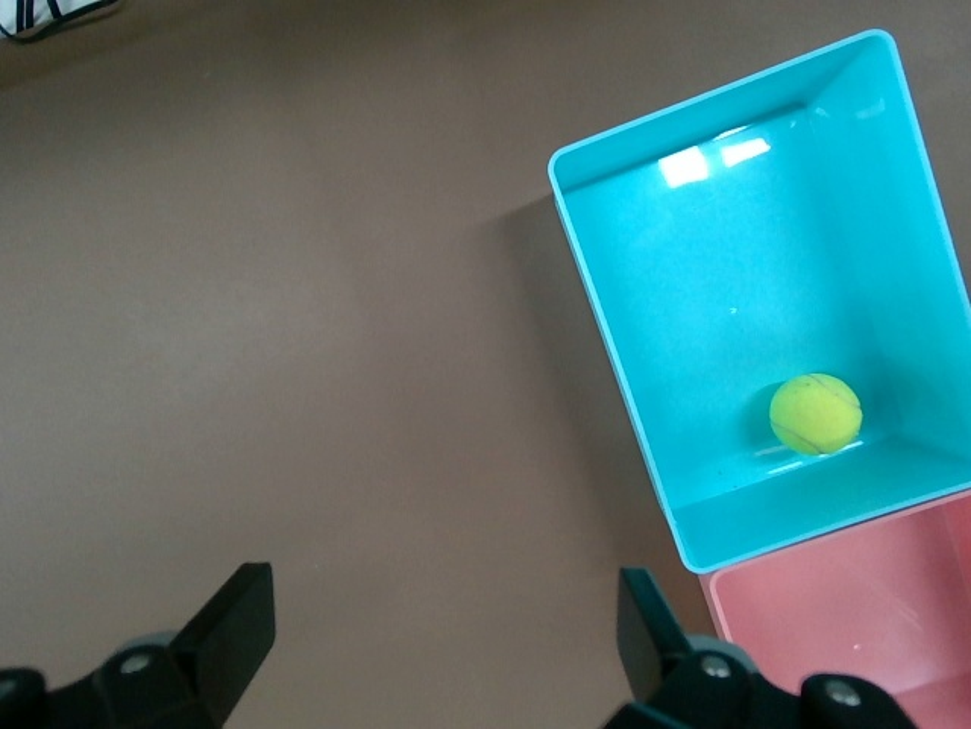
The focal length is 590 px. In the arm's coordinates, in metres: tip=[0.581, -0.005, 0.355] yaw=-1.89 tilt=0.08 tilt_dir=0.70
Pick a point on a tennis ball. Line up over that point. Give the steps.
Tennis ball: pixel (813, 410)
Spot straight below the gripper: (500, 403)
Error right in the image: about 0.247 m
Error up in the image: about -0.001 m
Image right, in the arm's axes = (cos(yaw), sin(yaw)) = (cos(-1.89), sin(-1.89)) = (-0.314, -0.949)
Image up, in the arm's axes = (-sin(yaw), cos(yaw)) = (0.949, -0.314)
Move = error right * image right + error up * image up = 0.247 * (-0.314, -0.949) + (-0.001) * (0.949, -0.314) = (-0.079, -0.234) m
Target = tip + move = (0.581, -0.005) + (-0.079, -0.234) = (0.502, -0.239) m
Distance to move = sqrt((-0.079)^2 + (-0.234)^2) = 0.247 m
Lined up already (within 0.02 m)? 0.247 >= 0.02, so no
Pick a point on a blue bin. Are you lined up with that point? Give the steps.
Blue bin: pixel (756, 227)
Spot straight below the gripper: (500, 403)
Error right in the image: about 0.220 m
Error up in the image: about 0.149 m
Image right, in the arm's axes = (cos(yaw), sin(yaw)) = (cos(-1.89), sin(-1.89)) = (-0.314, -0.949)
Image up, in the arm's axes = (-sin(yaw), cos(yaw)) = (0.949, -0.314)
Move = error right * image right + error up * image up = 0.220 * (-0.314, -0.949) + 0.149 * (0.949, -0.314) = (0.072, -0.256) m
Target = tip + move = (0.581, -0.005) + (0.072, -0.256) = (0.653, -0.261) m
Distance to move = sqrt(0.072^2 + (-0.256)^2) = 0.266 m
Lined up (within 0.02 m)? 0.266 >= 0.02, so no
